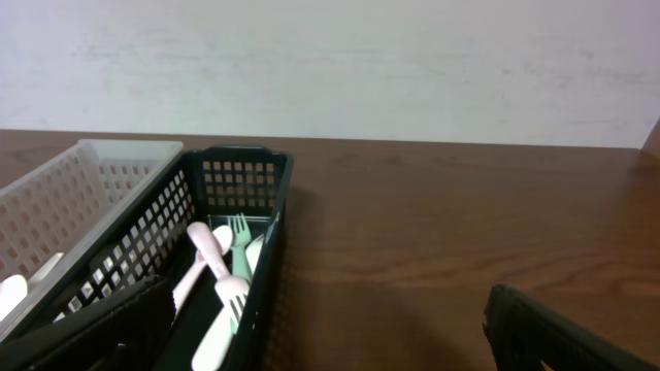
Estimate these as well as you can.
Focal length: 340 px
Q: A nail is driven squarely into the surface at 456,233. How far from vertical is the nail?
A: 0 degrees.
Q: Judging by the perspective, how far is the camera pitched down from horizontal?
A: 31 degrees.
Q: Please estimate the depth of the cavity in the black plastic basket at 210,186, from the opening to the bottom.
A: 3.3 inches.
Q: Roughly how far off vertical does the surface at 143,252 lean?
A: 2 degrees.
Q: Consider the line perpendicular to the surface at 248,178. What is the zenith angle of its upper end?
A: 88 degrees.
